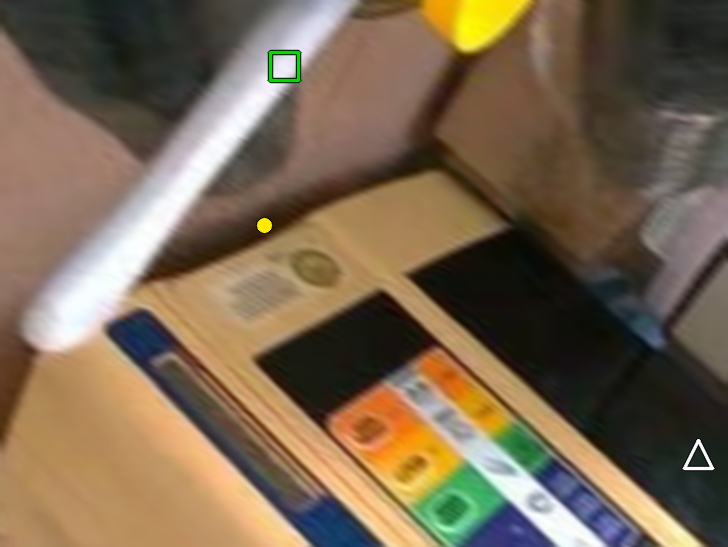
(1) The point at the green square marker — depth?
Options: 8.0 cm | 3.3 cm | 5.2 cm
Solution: 8.0 cm
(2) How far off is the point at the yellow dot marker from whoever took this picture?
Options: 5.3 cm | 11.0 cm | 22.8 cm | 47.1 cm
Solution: 47.1 cm
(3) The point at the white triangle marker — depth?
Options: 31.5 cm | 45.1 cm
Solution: 45.1 cm
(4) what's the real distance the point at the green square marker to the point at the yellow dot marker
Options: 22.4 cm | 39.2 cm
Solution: 39.2 cm
